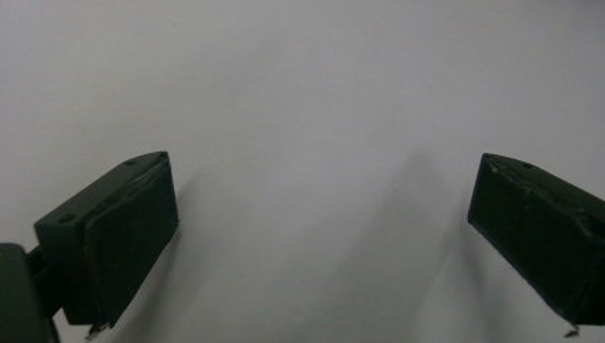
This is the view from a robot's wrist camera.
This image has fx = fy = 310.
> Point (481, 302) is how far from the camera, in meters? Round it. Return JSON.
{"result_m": 0.11}
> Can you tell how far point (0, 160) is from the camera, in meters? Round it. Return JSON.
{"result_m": 0.12}
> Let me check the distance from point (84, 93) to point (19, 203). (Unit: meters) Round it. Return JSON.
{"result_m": 0.05}
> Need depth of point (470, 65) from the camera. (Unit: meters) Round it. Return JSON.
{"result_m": 0.17}
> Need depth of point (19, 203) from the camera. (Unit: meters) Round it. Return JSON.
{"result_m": 0.11}
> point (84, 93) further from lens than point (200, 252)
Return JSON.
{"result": true}
